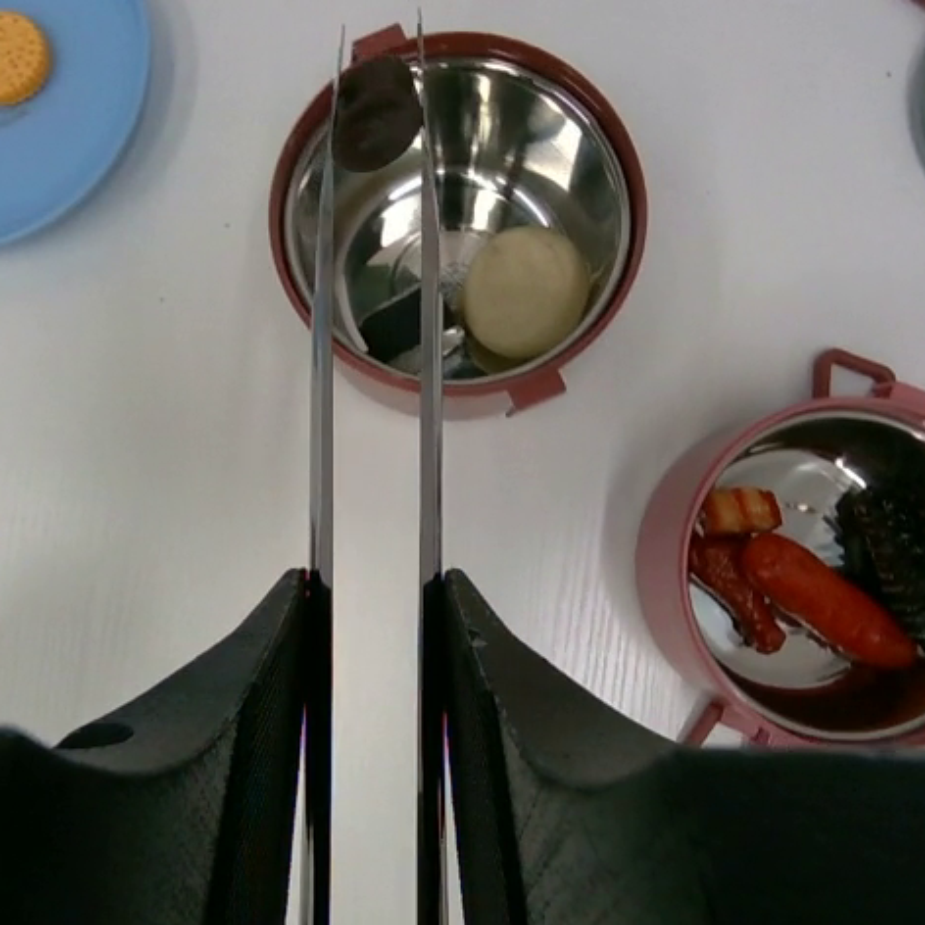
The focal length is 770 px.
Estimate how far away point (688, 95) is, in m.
0.391
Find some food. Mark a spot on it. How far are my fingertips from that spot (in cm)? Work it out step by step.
Where the fingertips would meet: pixel (374, 581), depth ≈ 14.9 cm
Food: pixel (526, 283), depth ≈ 33.7 cm
Ahead = object depth - fingertip depth = 33.7 - 14.9 = 18.8 cm
Right of the fingertips ≈ 6.2 cm
Down from the fingertips ≈ -10.5 cm
Total distance = √(ahead² + right² + down²) = √(18.8² + 6.2² + (-10.5)²) = 22.4 cm
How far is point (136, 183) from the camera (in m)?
0.397
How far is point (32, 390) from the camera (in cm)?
38.9
